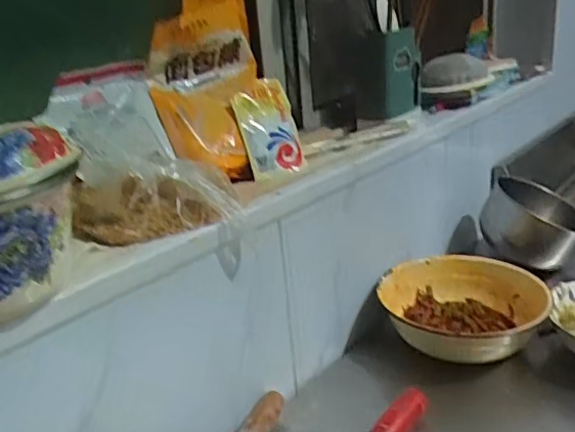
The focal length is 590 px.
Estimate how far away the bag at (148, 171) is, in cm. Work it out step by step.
Opposite edges: (77, 69), (229, 279)
True size ≈ 25.6 cm
Size in the image = √((229 − 77)² + (279 − 69)²) = 259 px
Distance = focal length × true size / size in the image = 590 × 25.6 / 259 = 58.3 cm
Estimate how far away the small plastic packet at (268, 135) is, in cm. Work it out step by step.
Opposite edges: (257, 79), (286, 173)
True size ≈ 11.9 cm
Size in the image = √((286 − 257)² + (173 − 79)²) = 98 px
Distance = focal length × true size / size in the image = 590 × 11.9 / 98 = 71.6 cm
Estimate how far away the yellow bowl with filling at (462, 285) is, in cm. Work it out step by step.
Opposite edges: (377, 294), (552, 305)
True size ≈ 23.3 cm
Size in the image = √((552 − 377)² + (305 − 294)²) = 175 px
Distance = focal length × true size / size in the image = 590 × 23.3 / 175 = 78.6 cm
